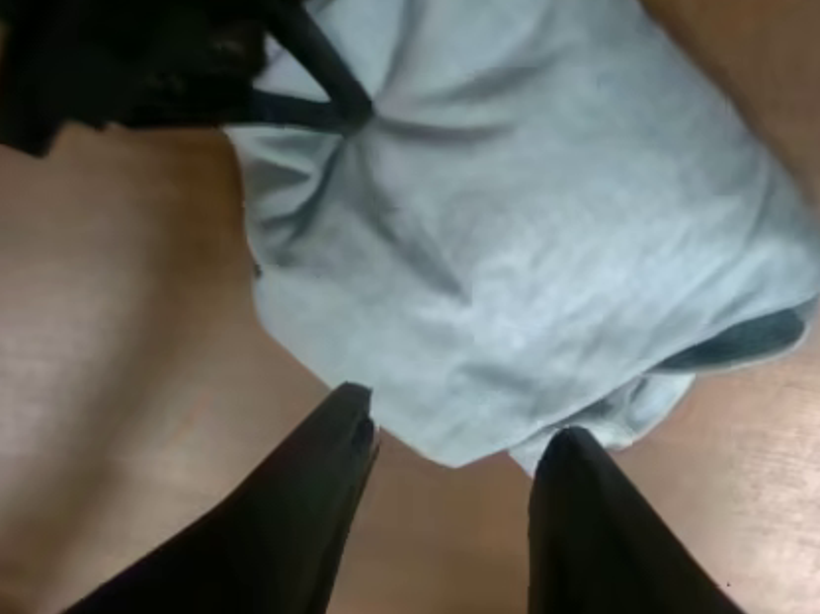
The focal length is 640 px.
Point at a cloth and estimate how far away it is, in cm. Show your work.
Location: (550, 247)
Opposite edges: (311, 3), (668, 409)
Span in the image = √((668 − 311)² + (409 − 3)²) = 541 px
Actual span ≈ 20.7 cm
Depth = focal length × actual span ÷ span in the image = 640 × 20.7 ÷ 541 = 24.5 cm
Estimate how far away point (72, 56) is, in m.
0.158
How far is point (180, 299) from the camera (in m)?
0.308
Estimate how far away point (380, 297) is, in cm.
25.0
